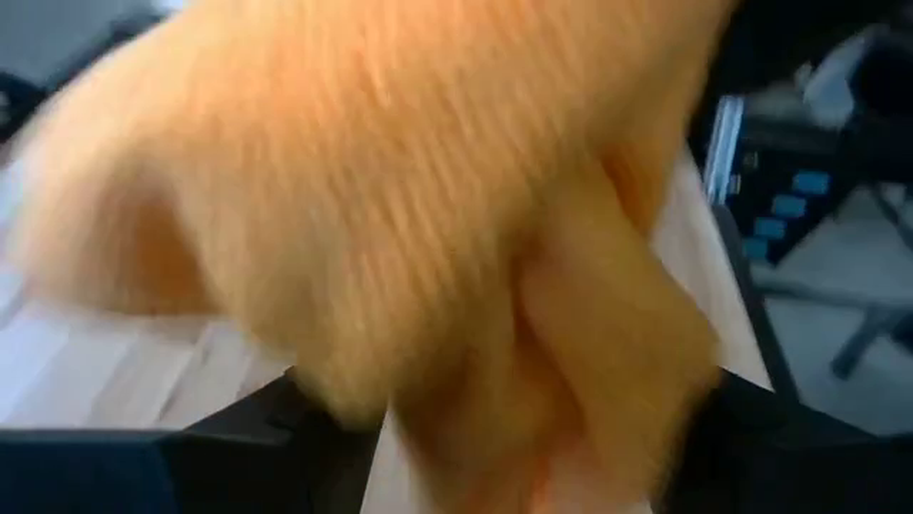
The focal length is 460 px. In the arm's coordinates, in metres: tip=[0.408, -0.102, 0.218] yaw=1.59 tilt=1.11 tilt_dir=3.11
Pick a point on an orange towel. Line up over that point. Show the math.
Orange towel: pixel (360, 173)
Spot straight below the gripper: below the image
Gap right in the image ~ -0.029 m
Gap up in the image ~ -0.009 m (measured in the arm's xy plane; from this camera angle, the point appears above the landing spot)
Image right, in the arm's axes = (cos(yaw), sin(yaw)) = (cos(1.59), sin(1.59)) = (-0.019, 1.000)
Image up, in the arm's axes = (-sin(yaw), cos(yaw)) = (-1.000, -0.019)
Move = gap right * image right + gap up * image up = -0.029 * (-0.019, 1.000) + (-0.009) * (-1.000, -0.019) = (0.010, -0.029) m
New position = tip + move = (0.408, -0.102) + (0.010, -0.029) = (0.418, -0.131) m
Distance to move = sqrt(0.010**2 + (-0.029)**2) = 0.031 m
Lined up already (within 0.02 m)? 0.031 >= 0.02, so no
